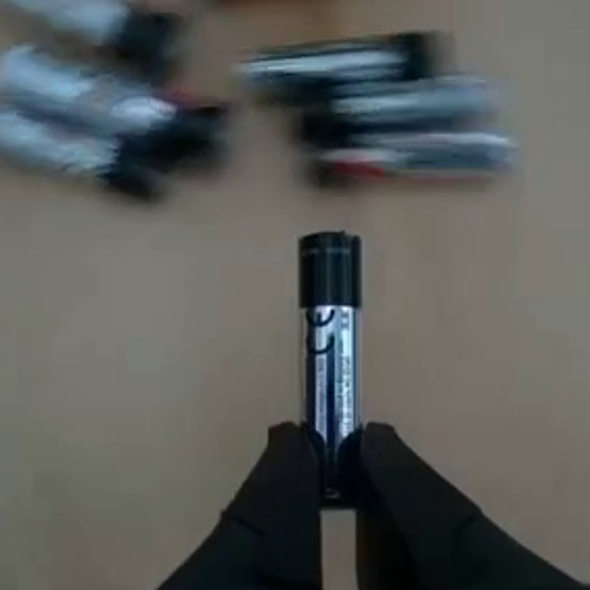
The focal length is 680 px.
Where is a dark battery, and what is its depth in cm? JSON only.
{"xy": [289, 74], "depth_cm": 14.8}
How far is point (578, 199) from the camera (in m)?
0.151
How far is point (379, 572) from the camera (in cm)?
7.8
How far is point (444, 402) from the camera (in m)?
0.145
